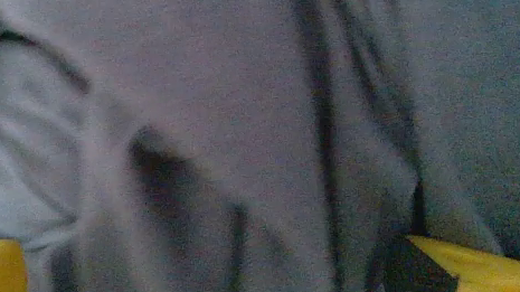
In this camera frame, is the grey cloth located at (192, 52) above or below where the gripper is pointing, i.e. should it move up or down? up
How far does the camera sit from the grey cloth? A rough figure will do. 8 cm
